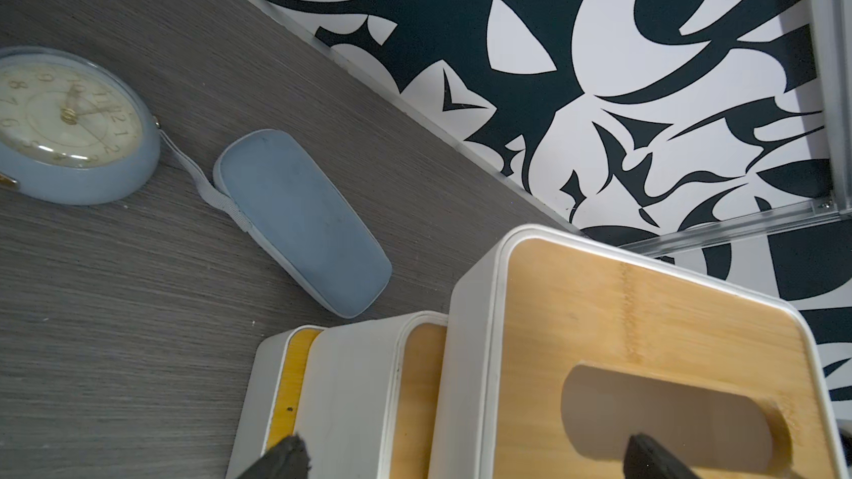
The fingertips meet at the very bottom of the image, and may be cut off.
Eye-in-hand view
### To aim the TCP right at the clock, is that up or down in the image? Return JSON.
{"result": "up"}

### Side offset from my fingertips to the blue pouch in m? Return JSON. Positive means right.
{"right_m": -0.141}

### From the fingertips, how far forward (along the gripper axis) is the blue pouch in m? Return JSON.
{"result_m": 0.225}

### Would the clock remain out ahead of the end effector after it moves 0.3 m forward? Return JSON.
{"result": false}

